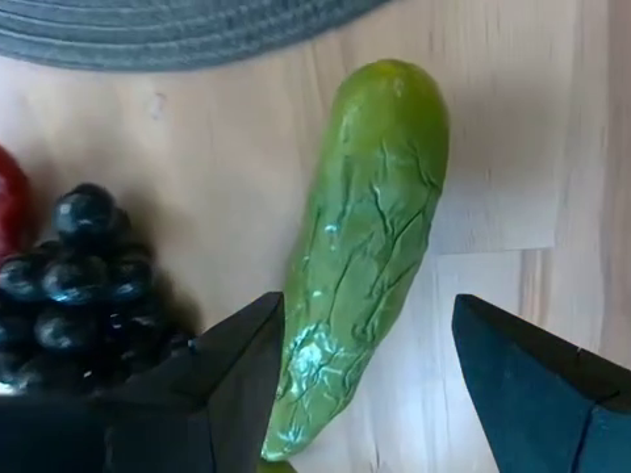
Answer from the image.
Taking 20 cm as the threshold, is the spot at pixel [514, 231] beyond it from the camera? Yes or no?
no
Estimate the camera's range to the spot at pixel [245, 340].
7.7 cm
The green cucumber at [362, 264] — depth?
11.8 cm
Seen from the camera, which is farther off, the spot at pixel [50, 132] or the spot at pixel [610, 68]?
the spot at pixel [50, 132]
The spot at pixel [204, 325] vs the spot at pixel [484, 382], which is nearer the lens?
the spot at pixel [484, 382]
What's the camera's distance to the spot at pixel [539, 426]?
6.8 cm
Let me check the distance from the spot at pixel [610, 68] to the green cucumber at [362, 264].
9.4 cm
